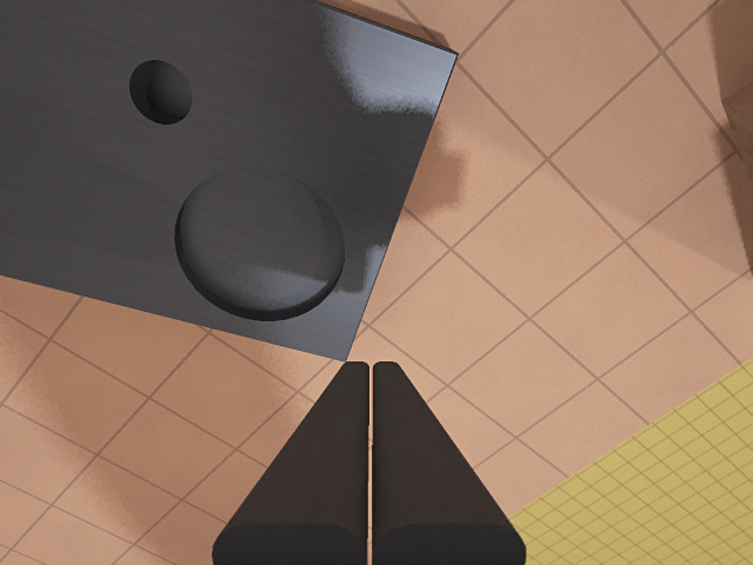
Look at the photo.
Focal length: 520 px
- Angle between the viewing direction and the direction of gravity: 28°
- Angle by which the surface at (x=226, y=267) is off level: 0°
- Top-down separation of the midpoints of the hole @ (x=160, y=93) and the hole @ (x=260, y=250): 0.04 m
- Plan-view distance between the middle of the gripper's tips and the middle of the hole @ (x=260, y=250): 0.03 m
